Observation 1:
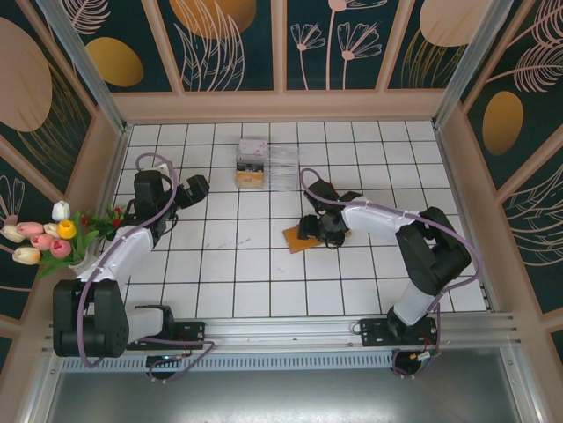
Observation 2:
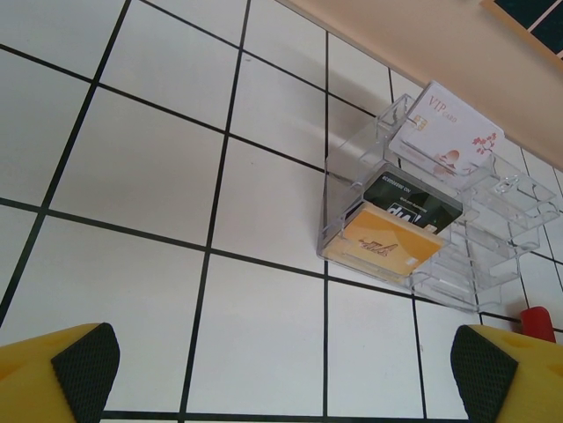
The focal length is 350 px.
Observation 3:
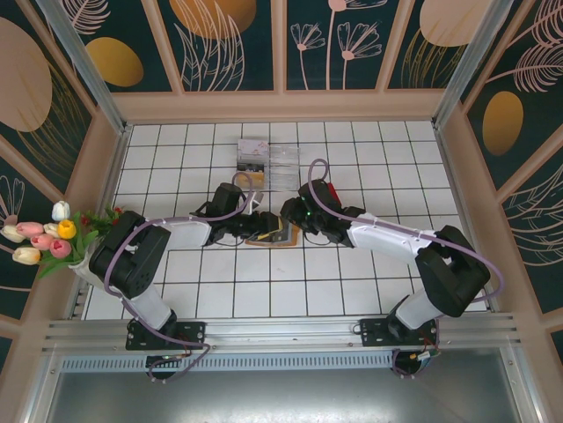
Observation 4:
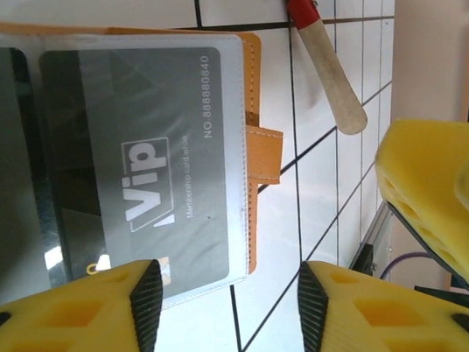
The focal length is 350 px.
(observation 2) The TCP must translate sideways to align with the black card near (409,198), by 97 mm right.
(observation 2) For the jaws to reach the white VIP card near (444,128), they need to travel 125 mm right, 12 mm up and 200 mm forward.
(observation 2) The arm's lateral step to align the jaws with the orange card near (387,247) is 84 mm right.
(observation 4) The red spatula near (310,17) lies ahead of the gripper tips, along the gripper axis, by 174 mm.
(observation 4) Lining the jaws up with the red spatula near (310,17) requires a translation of 54 mm right and 50 mm up.
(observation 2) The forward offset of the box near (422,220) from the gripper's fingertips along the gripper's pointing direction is 182 mm.
